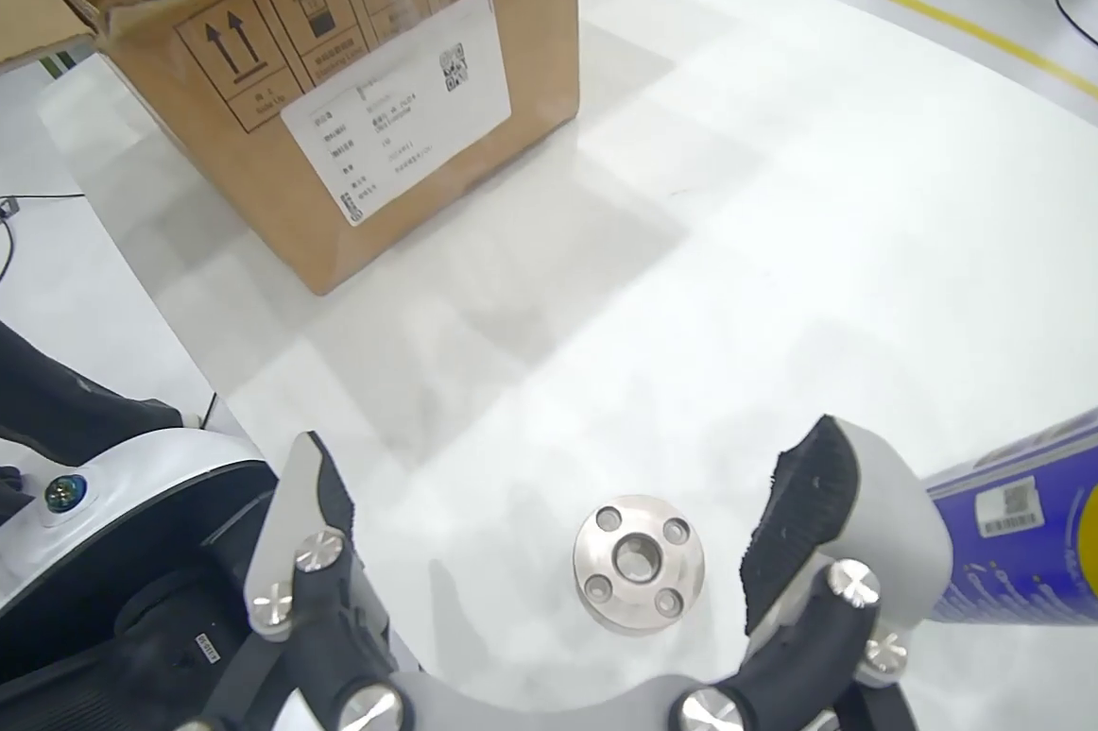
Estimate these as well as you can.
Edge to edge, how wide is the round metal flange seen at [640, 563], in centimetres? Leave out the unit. 6.0
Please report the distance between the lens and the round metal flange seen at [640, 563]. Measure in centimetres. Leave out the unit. 20.5
